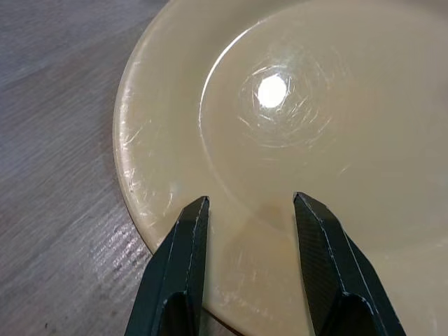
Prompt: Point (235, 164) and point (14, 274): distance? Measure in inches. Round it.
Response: 4

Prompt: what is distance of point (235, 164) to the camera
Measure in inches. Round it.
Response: 5

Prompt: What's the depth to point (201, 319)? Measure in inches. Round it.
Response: 4

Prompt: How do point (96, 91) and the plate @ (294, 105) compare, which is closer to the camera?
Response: plate @ (294, 105)

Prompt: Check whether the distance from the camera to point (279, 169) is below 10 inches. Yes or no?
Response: Yes.

